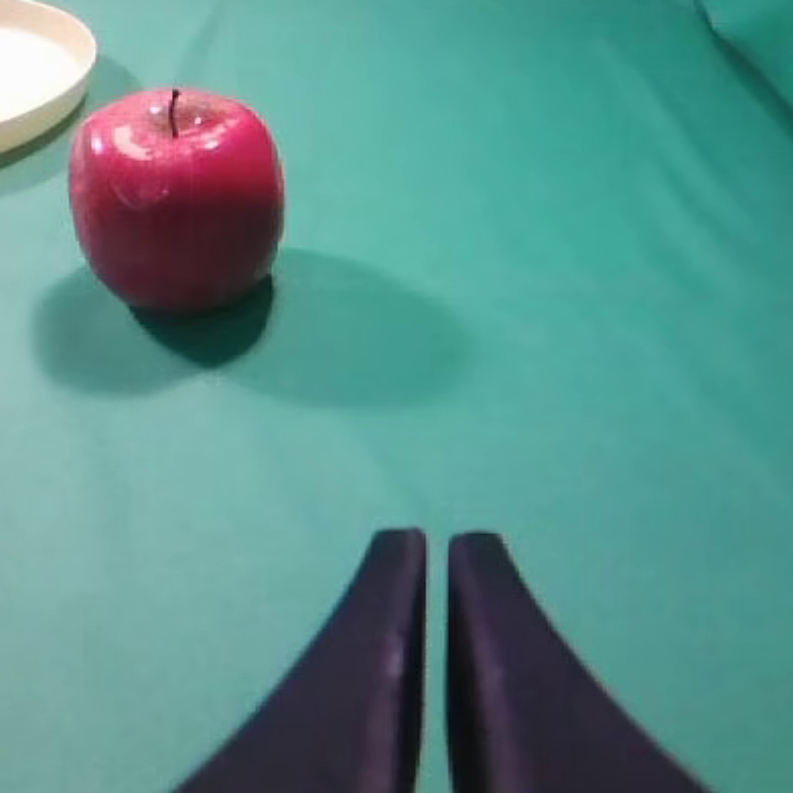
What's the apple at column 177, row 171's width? 7.1 cm
